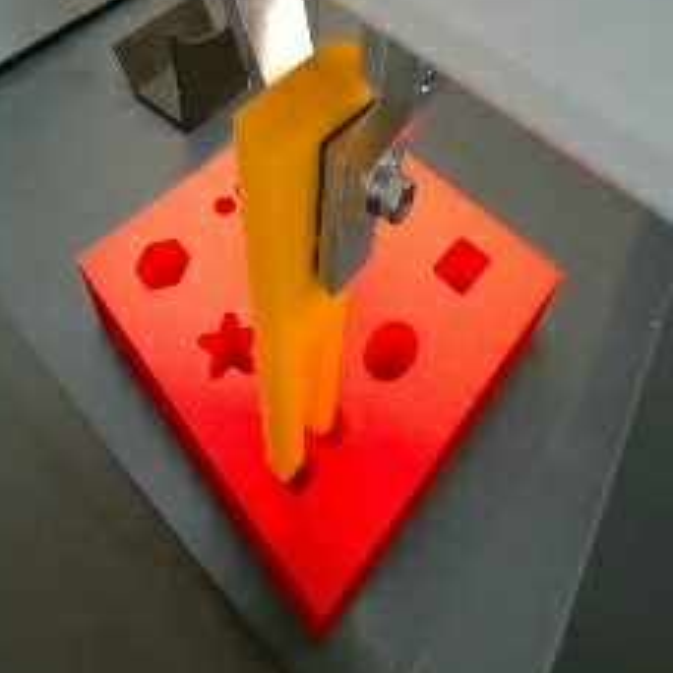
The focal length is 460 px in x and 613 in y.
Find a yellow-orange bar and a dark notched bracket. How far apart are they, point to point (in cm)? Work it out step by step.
Yellow-orange bar: at (278, 134), depth ≈ 10.8 cm
Dark notched bracket: at (184, 66), depth ≈ 41.8 cm
Offset in the image plane ≈ 17.3 cm
Depth offset = 41.8 − 10.8 = 31.0 cm
Total distance = √(offset in the image plane² + depth offset²) = √(17.3² + 31.0²) = 35.5 cm
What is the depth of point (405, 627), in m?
0.246
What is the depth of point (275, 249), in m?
0.130
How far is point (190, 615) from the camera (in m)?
0.224
